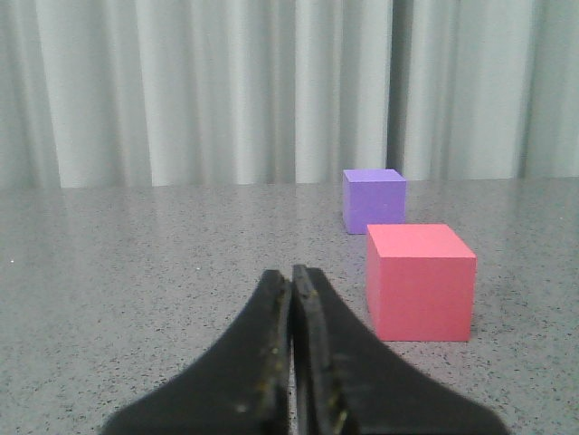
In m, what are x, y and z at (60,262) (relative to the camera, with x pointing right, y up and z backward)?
(-0.224, -0.063, -0.435)

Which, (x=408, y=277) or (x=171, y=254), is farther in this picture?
(x=171, y=254)

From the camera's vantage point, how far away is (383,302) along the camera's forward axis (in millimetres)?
289

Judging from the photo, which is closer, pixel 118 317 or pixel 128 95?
pixel 118 317

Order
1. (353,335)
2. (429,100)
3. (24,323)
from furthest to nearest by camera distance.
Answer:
1. (429,100)
2. (24,323)
3. (353,335)

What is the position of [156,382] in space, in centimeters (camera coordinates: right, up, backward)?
(-7.8, -10.8, -26.0)

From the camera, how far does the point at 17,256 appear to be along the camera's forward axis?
452 mm

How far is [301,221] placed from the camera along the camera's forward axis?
535mm

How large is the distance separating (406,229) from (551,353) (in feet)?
0.38

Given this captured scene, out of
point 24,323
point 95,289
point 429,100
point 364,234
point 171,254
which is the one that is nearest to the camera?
point 24,323

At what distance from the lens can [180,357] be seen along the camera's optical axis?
28.4 cm

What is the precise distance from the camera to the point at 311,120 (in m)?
0.70

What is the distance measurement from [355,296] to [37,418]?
0.22 metres

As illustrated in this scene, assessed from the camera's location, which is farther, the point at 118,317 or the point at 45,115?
the point at 45,115

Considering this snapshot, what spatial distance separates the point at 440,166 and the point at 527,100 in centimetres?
16.5

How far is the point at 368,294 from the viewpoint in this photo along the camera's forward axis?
1.099ft

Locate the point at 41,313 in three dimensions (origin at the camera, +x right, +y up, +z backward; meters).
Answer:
(-0.190, -0.088, -0.342)

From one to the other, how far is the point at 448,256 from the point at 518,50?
1.713 ft

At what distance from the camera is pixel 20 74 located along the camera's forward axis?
0.69m

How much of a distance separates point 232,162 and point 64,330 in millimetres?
443

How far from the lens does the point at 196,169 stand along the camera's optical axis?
744 millimetres

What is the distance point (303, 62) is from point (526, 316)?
0.48m

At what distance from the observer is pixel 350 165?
0.74 m
